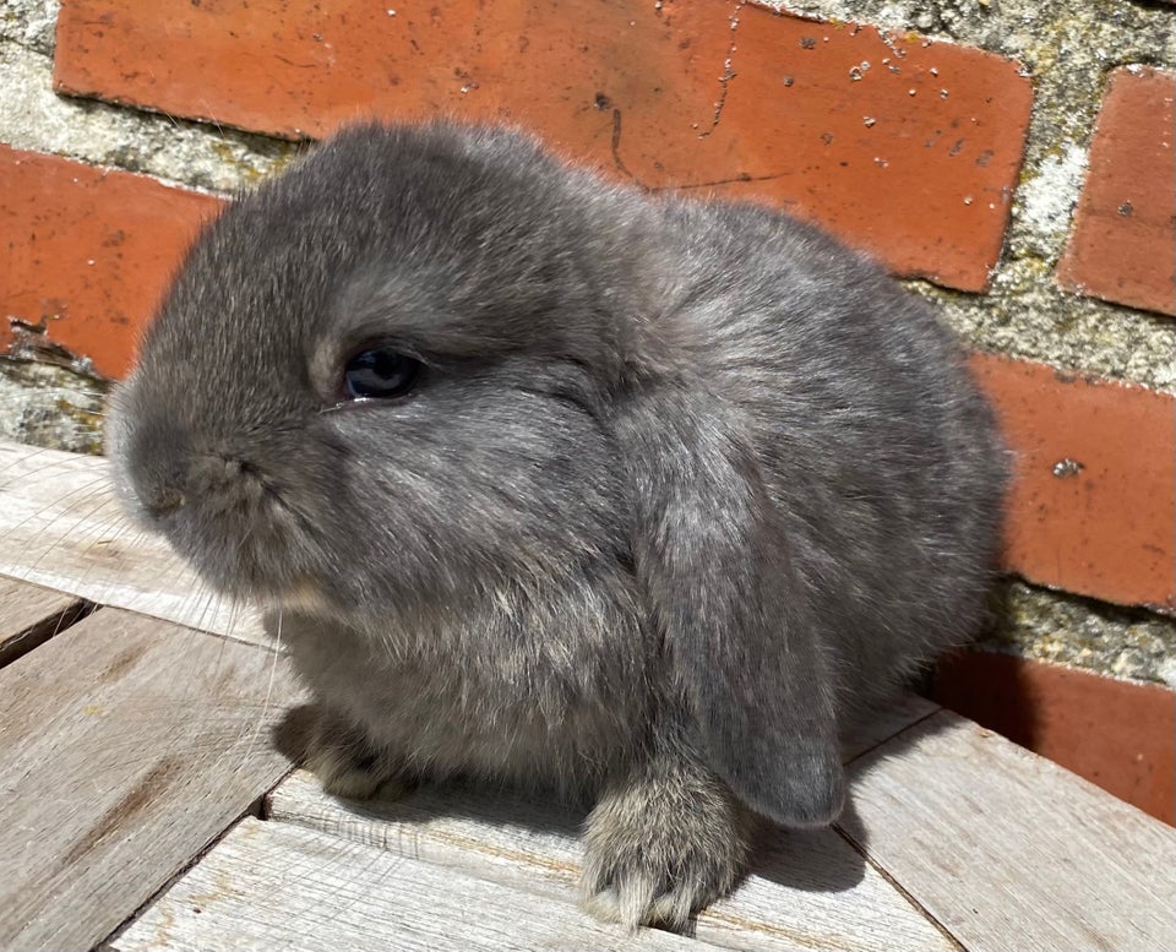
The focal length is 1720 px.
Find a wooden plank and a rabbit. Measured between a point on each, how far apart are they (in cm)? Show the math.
Wooden plank: pixel (548, 864), depth: about 34.1 cm
Rabbit: pixel (567, 488), depth: about 32.5 cm
Offset across the image: about 7.5 cm
Depth offset = 34.1 - 32.5 = 1.6 cm
Total distance = sqrt(offset across the image^2 + depth offset^2) = sqrt(7.5^2 + 1.6^2) = 7.7 cm
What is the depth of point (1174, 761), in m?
0.490
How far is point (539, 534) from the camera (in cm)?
32.3
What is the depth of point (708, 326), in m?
0.354
